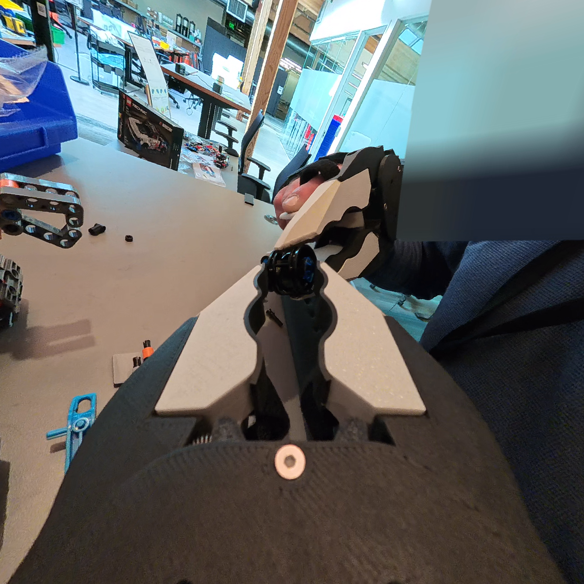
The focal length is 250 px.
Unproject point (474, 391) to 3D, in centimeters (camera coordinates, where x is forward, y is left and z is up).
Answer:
(20.2, -15.0, -8.2)

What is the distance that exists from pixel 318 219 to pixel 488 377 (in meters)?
0.190

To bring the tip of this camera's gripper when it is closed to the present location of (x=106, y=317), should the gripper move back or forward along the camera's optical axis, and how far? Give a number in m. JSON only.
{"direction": "forward", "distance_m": 0.053}

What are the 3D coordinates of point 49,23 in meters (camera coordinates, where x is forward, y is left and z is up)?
(0.870, 0.863, 0.955)

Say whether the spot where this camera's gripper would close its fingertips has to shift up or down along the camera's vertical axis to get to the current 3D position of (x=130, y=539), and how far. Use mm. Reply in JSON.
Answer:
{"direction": "down", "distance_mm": 56}

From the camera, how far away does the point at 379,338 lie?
0.274ft

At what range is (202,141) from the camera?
217.7cm

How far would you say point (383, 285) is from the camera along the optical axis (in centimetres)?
37.7

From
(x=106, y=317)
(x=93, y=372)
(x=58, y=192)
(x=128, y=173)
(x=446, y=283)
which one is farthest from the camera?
(x=128, y=173)

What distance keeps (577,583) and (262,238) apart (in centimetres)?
42.8

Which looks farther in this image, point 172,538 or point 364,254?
point 364,254

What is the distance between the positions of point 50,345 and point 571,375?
0.352 metres

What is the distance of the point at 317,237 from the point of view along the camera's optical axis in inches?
5.98

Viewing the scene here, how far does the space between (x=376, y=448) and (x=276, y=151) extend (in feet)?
17.082

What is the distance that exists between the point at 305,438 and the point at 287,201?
0.187m

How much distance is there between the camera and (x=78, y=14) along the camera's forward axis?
3595mm

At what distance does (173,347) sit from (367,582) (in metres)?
0.071

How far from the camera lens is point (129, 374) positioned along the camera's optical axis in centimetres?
17.6

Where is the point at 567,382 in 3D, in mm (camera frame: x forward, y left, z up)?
(159, -178, -59)

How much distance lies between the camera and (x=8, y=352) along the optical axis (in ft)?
0.528

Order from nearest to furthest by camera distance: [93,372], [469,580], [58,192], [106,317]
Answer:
[469,580] → [58,192] → [93,372] → [106,317]

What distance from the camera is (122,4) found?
4.406 m

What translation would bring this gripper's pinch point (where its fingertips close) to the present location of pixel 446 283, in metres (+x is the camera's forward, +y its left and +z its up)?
(0.210, -0.228, -0.002)

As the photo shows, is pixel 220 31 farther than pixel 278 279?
Yes

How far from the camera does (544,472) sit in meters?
0.152

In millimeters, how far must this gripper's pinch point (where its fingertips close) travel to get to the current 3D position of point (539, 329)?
194

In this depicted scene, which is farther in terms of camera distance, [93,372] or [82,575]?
[93,372]
